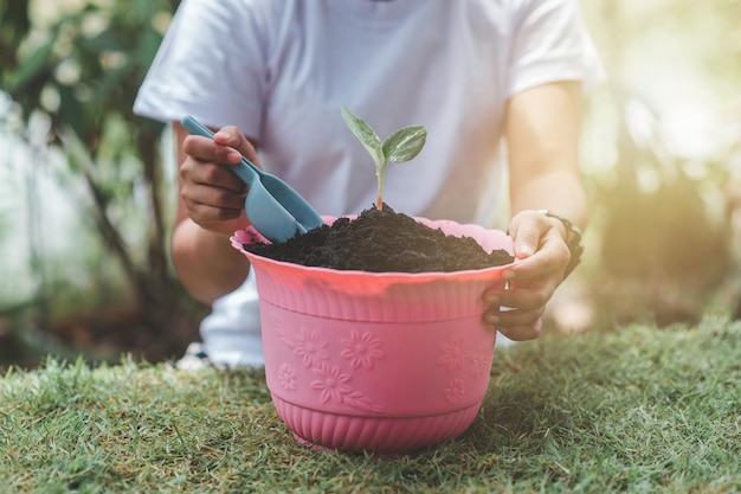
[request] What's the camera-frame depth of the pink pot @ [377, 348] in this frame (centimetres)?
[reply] 93.8 cm
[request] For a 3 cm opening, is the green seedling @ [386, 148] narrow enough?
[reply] nope
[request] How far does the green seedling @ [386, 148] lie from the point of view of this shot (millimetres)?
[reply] 1050 mm
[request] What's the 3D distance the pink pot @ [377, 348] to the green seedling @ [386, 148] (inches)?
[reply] 8.1 in
